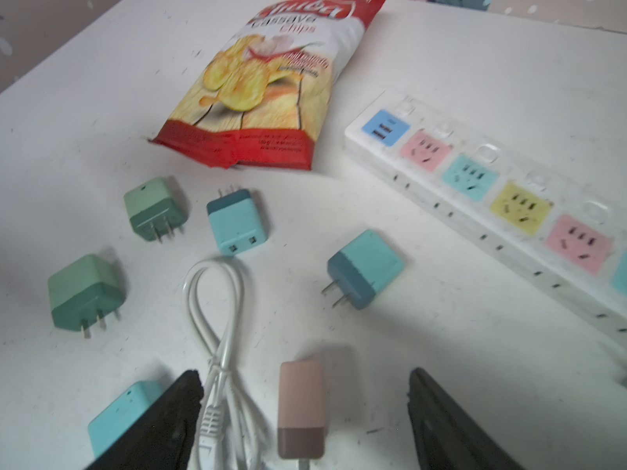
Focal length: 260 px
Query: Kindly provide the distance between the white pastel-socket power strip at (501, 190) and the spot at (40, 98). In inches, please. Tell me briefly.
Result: approx 22.4 inches
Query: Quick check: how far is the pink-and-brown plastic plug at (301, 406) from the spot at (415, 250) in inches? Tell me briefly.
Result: Roughly 5.8 inches.
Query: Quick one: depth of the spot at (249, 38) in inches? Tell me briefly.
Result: Depth: 11.7 inches.
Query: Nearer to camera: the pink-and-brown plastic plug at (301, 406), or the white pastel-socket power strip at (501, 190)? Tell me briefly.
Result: It's the pink-and-brown plastic plug.
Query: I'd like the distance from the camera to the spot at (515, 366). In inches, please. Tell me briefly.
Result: Depth: 7.5 inches.
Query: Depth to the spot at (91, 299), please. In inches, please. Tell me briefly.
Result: About 8.0 inches.
